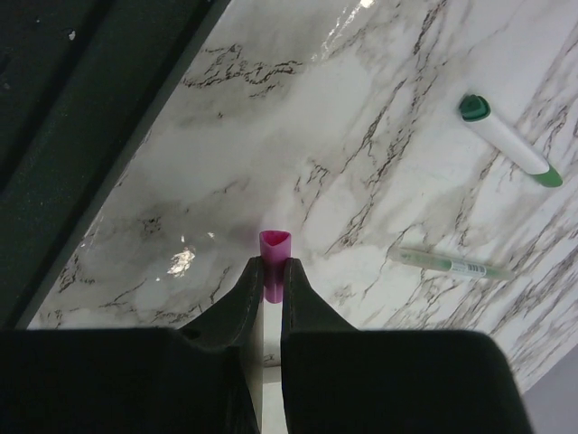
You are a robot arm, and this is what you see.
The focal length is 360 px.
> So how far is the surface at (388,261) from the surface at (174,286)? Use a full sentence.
distance from the surface at (388,261) to the surface at (174,286) is roughly 12.5 cm
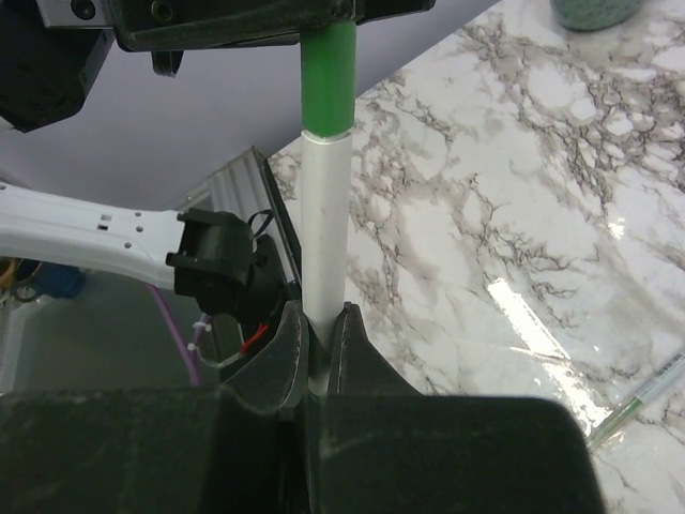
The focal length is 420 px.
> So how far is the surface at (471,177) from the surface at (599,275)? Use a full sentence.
distance from the surface at (471,177) to the surface at (599,275) is roughly 17.1 cm
